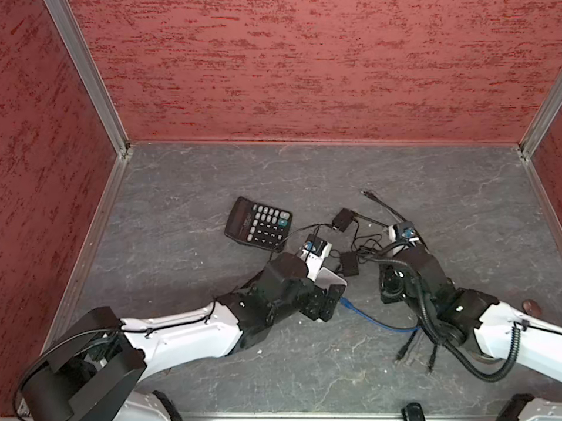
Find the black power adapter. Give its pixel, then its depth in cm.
(346, 217), 106.4 cm
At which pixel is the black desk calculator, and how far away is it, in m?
(251, 223), 1.034 m
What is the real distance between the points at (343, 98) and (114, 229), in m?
0.676
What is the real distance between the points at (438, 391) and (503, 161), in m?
0.683
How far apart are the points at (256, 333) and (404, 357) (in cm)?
37.3
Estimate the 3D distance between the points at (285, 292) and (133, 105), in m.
0.774
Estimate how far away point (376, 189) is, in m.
1.136
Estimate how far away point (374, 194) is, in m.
1.110
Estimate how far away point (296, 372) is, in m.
0.839
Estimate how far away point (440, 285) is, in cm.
65.1
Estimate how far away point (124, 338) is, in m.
0.474
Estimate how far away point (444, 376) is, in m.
0.837
